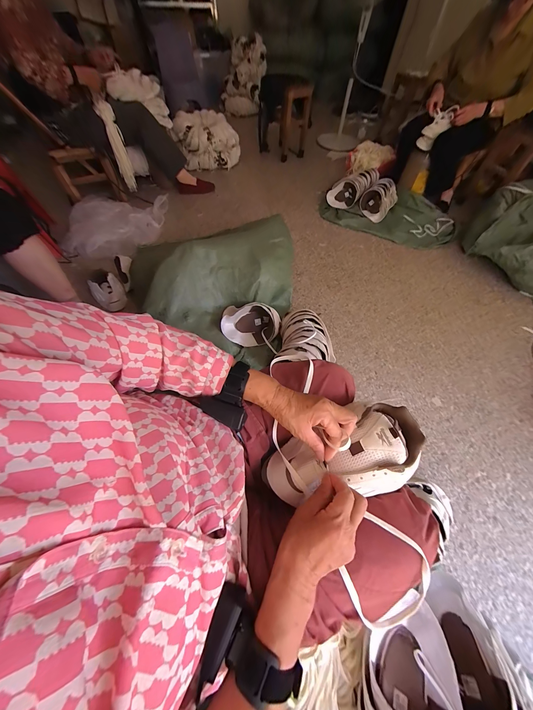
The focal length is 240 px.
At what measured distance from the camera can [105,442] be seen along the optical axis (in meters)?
0.21

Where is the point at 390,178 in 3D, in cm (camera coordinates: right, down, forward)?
(78.8, -112.1, 150.1)

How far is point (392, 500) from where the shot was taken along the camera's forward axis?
34.8cm

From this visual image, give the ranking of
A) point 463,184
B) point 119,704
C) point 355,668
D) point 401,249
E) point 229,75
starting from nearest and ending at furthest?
1. point 119,704
2. point 355,668
3. point 401,249
4. point 463,184
5. point 229,75

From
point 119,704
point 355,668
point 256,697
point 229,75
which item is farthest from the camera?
point 229,75

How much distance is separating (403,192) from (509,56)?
624 mm

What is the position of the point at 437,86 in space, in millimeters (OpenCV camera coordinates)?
(890, -1401, 1230)

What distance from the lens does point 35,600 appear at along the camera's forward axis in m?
0.13

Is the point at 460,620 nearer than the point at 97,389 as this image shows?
No

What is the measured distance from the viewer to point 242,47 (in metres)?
1.65

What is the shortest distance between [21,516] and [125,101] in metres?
1.53

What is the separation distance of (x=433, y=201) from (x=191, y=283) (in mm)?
1646

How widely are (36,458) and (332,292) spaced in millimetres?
1153

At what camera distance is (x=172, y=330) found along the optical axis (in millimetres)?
340

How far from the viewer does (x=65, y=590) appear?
0.483 ft

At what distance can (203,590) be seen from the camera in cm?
23.6

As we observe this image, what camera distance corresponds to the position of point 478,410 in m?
0.86

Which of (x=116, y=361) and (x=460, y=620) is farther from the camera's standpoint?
(x=460, y=620)

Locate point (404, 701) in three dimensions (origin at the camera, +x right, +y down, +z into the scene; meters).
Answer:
(0.270, 0.678, 0.461)

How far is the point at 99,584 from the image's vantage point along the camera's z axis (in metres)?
0.17

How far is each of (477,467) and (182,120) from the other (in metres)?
2.02

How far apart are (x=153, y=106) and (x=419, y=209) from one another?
152.1cm

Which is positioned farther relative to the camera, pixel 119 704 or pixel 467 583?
pixel 467 583
